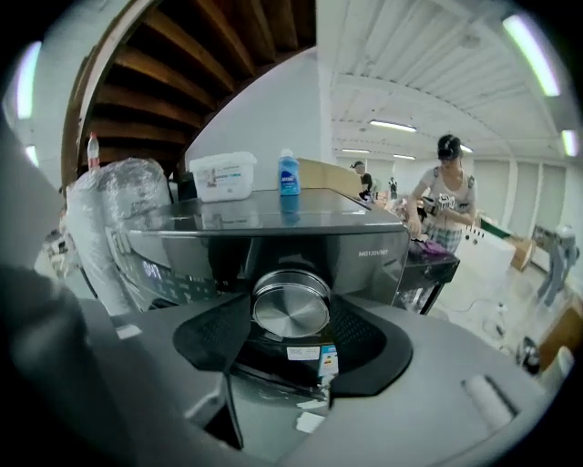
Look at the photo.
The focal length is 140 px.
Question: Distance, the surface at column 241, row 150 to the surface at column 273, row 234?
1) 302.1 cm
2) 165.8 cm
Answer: 2

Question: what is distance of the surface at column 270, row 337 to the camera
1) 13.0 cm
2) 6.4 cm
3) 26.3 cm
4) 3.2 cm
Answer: 1

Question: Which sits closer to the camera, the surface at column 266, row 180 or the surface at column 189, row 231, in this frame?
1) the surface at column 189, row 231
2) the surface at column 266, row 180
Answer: 1

